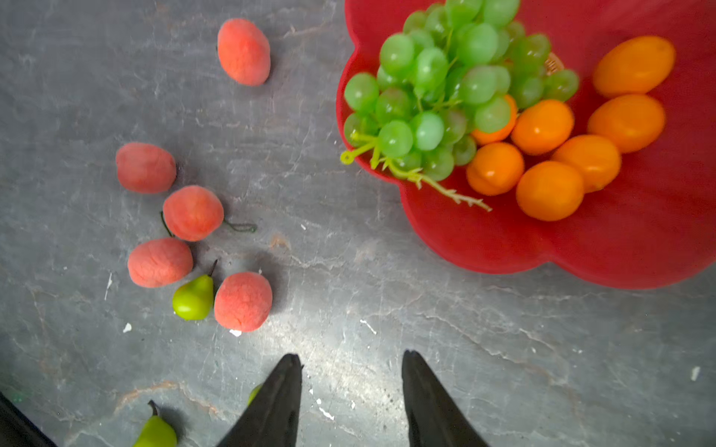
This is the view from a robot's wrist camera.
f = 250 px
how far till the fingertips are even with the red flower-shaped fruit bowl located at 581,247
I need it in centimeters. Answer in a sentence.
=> For the fingertips to be even with the red flower-shaped fruit bowl located at 581,247, the arm must advance 5.4 cm.
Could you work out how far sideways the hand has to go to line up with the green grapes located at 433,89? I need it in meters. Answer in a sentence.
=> The side offset from the fingertips to the green grapes located at 433,89 works out to 0.047 m to the right.
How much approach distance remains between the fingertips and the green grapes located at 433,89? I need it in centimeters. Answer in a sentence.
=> The axial distance from the jaws to the green grapes located at 433,89 is 8.6 cm.
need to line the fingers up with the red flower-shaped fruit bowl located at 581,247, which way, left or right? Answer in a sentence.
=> For alignment with the red flower-shaped fruit bowl located at 581,247, the direction of travel is right.
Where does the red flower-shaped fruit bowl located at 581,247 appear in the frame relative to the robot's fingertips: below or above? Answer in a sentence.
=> The red flower-shaped fruit bowl located at 581,247 appears above the robot's fingertips in the frame.
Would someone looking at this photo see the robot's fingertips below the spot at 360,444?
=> No.
